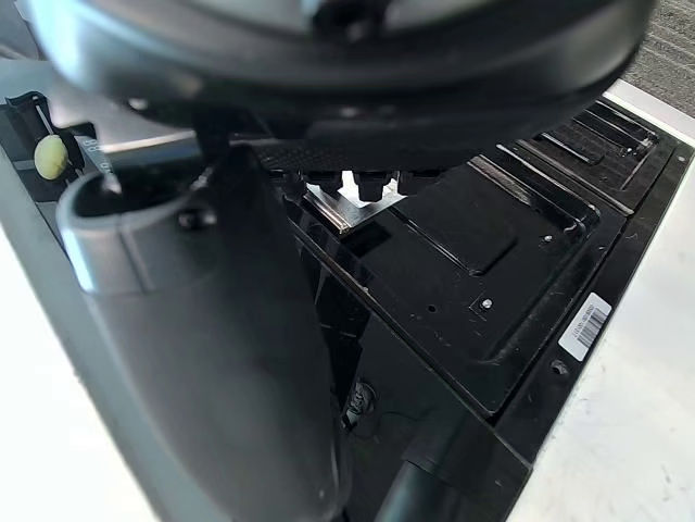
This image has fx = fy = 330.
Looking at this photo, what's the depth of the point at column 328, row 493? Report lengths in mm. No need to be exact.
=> 69 millimeters
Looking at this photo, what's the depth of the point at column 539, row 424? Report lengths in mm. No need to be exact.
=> 139 millimeters
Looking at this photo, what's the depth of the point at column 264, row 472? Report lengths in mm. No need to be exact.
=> 60 millimeters
